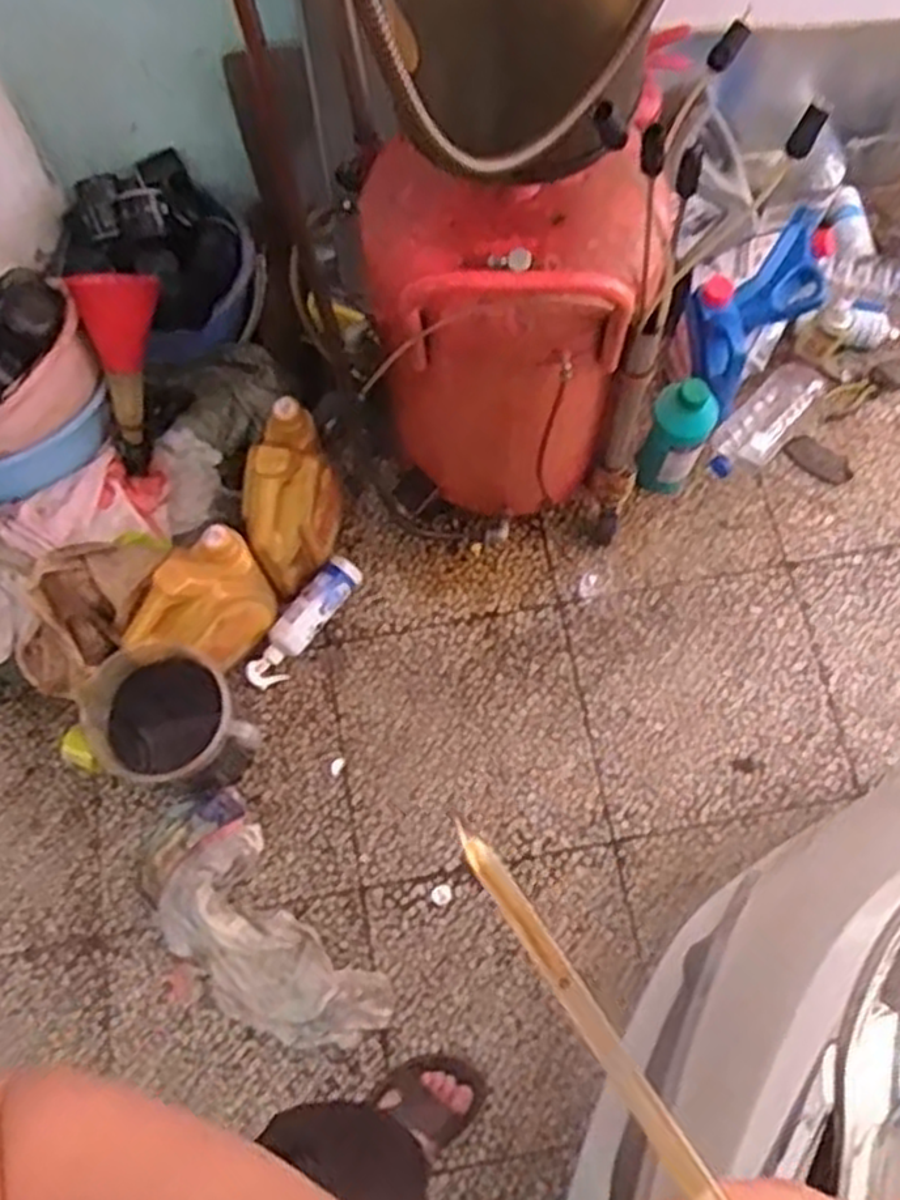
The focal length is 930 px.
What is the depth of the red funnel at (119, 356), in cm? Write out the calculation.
Opposite edges: (79, 275), (145, 474)
Real span ≈ 29.8 cm
Span in the image = √((145 − 79)² + (474 − 275)²) = 210 px
Depth = focal length × real span / span in the image = 930 × 29.8 / 210 = 132.0 cm
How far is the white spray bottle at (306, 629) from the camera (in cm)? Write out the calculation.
Opposite edges: (350, 562), (252, 686)
Real span ≈ 25.8 cm
Span in the image = √((350 − 252)² + (686 − 562)²) = 158 px
Depth = focal length × real span / span in the image = 930 × 25.8 / 158 = 151.9 cm
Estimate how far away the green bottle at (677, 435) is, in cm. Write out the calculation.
Opposite edges: (702, 380), (646, 491)
Real span ≈ 20.3 cm
Span in the image = √((702 − 646)² + (491 − 380)²) = 124 px
Depth = focal length × real span / span in the image = 930 × 20.3 / 124 = 152.2 cm
